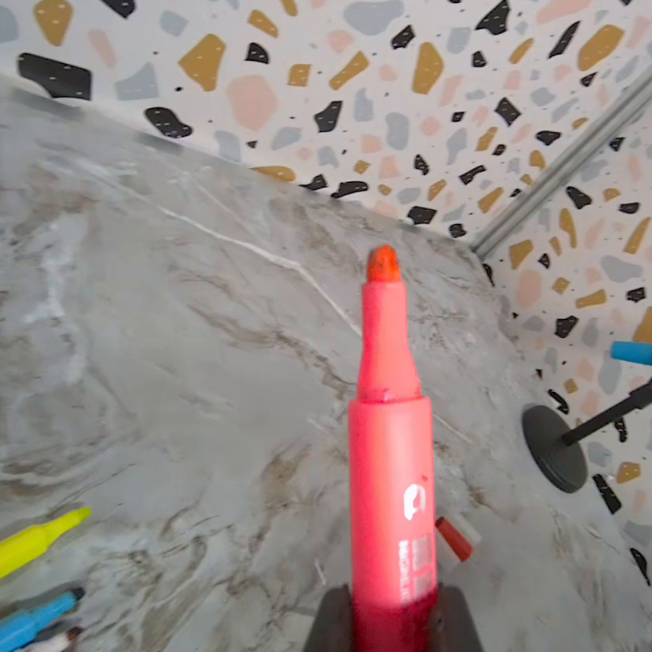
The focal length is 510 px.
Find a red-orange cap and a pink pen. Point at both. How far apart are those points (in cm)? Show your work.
Red-orange cap: at (381, 261), depth ≈ 8.8 cm
Pink pen: at (391, 423), depth ≈ 8.7 cm
Gap in the image plane ≈ 2.6 cm
Depth gap = 8.8 - 8.7 = 0.1 cm
Total distance = √(gap in the image plane² + depth gap²) = √(2.6² + 0.1²) = 2.6 cm
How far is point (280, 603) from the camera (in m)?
0.34
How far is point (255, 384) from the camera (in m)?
0.42
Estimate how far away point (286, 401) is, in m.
0.43
